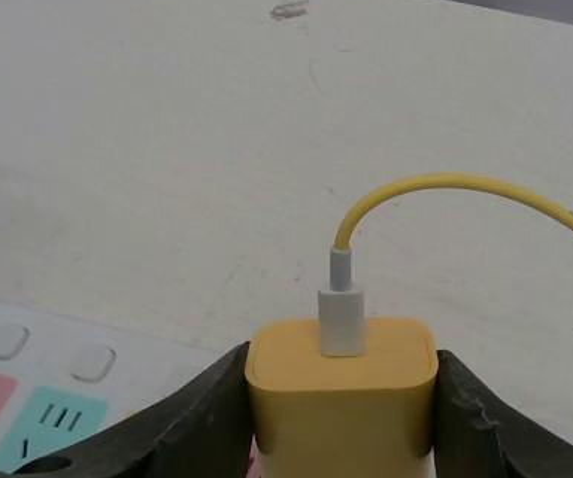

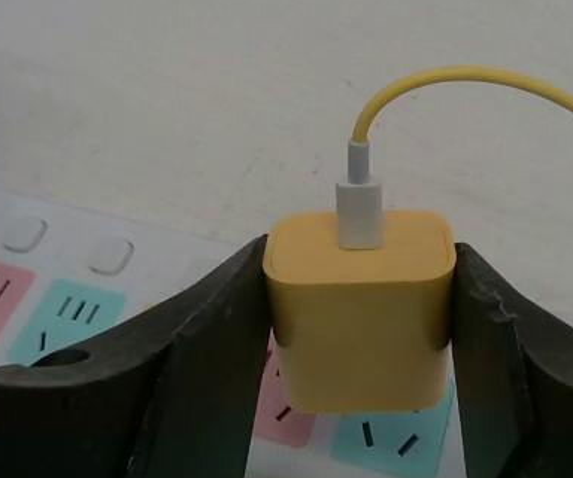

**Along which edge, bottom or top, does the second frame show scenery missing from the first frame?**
bottom

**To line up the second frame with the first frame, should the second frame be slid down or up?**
down

